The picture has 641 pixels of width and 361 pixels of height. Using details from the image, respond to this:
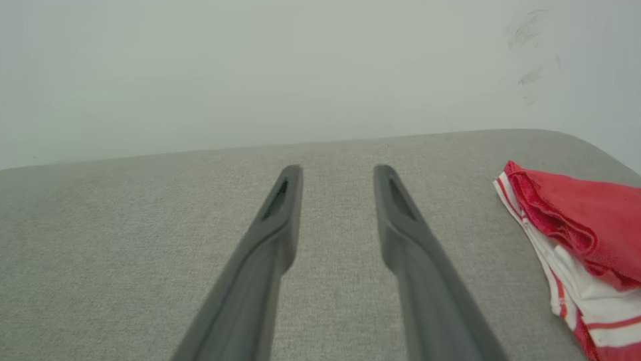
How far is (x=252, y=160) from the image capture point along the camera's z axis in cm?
45.7

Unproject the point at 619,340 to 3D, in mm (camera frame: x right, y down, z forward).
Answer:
(180, 98, 188)

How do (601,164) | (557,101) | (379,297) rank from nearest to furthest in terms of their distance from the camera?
1. (379,297)
2. (601,164)
3. (557,101)

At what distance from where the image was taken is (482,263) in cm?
25.3

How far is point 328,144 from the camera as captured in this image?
1.593 feet

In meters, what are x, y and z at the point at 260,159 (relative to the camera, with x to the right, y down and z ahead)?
(-0.085, -0.031, 0.458)

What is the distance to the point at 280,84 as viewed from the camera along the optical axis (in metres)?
0.642

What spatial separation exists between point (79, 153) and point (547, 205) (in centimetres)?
91.7

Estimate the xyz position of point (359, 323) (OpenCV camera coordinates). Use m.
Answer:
(0.026, 0.095, 0.223)

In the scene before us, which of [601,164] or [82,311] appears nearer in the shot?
[82,311]

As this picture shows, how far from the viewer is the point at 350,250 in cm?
27.8

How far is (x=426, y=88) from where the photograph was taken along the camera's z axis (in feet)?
2.038

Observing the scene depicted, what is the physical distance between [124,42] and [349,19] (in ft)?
1.454

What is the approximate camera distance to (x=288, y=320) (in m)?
0.230

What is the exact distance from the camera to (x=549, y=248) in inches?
9.53

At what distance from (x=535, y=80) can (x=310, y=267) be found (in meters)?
0.598

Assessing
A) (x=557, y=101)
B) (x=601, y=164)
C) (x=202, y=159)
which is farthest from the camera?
(x=557, y=101)

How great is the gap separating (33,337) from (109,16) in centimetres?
59.3

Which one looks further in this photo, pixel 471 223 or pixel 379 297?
pixel 471 223

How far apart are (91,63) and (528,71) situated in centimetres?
87.0

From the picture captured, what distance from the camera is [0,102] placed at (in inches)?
28.58

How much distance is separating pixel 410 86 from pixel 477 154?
0.880ft

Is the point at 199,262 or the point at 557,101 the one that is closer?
the point at 199,262
